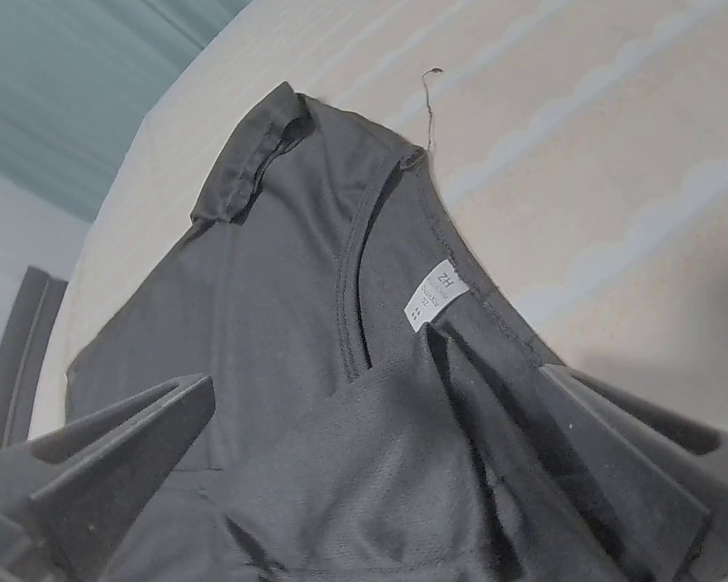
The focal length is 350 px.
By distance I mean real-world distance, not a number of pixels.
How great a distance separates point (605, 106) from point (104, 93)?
206.7 cm

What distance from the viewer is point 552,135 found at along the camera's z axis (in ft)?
0.485

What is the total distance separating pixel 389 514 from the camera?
0.132 m

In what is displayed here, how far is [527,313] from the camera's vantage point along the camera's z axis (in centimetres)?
13.8

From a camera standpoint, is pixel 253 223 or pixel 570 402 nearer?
pixel 570 402

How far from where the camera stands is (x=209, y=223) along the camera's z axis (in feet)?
1.077

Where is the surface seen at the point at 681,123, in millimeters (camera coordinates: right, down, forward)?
(137, -62, 107)

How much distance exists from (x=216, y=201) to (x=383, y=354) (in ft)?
0.731

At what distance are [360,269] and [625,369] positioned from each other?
0.131 metres

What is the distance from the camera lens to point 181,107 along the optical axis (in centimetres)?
74.2

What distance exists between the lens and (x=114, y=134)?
1559mm

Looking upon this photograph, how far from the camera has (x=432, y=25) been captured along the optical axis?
9.07 inches

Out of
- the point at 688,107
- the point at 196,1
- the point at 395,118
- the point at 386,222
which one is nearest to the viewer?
the point at 688,107

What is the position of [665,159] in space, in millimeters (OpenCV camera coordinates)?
(125, -46, 111)

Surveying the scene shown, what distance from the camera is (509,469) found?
114mm

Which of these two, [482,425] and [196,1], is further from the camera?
[196,1]

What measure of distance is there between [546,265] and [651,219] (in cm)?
4.6

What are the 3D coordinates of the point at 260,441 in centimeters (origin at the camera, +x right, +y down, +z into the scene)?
(-5.6, 8.5, 19.3)

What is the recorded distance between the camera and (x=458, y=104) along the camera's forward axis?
19.0cm

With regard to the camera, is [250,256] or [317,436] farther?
[250,256]

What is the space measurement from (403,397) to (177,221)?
38.8cm

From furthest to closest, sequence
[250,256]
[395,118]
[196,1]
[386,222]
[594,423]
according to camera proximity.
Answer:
[196,1] > [250,256] > [395,118] > [386,222] > [594,423]

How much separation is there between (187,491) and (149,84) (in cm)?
183.3
